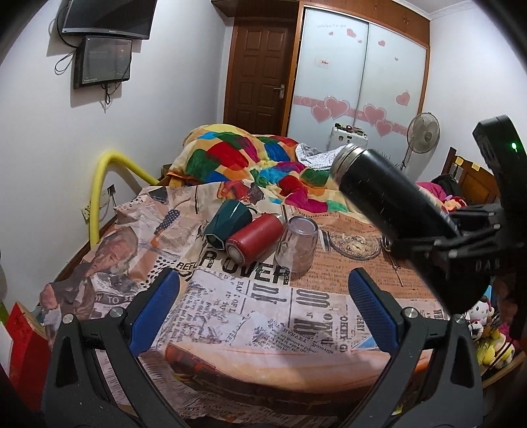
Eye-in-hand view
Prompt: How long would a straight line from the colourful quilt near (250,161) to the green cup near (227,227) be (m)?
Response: It's about 0.558 meters.

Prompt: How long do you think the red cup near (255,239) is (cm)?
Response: My estimate is 11.9 centimeters.

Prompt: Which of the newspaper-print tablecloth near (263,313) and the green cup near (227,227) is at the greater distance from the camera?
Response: My answer is the green cup.

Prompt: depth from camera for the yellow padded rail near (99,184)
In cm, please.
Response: Roughly 88.7 centimeters.

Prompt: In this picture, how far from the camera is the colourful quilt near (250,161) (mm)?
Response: Its depth is about 868 millimeters.

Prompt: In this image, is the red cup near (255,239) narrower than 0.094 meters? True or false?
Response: True.

